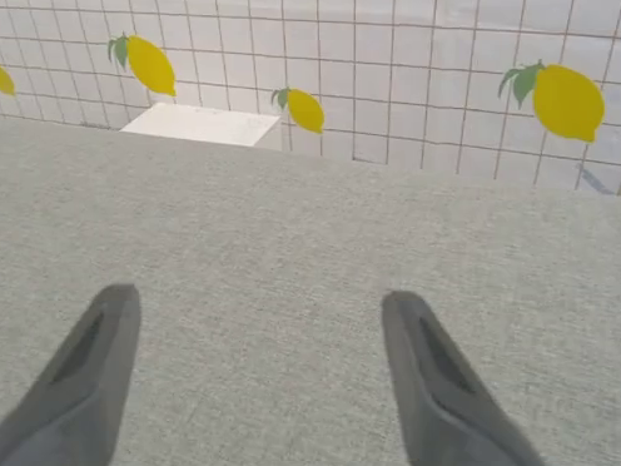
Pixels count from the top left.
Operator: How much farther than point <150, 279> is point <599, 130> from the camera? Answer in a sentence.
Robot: Point <599, 130> is farther by 52.6 centimeters.
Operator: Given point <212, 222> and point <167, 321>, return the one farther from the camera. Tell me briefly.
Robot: Point <212, 222>, by depth.
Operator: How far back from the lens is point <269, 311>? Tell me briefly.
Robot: Roughly 23.6 centimeters.
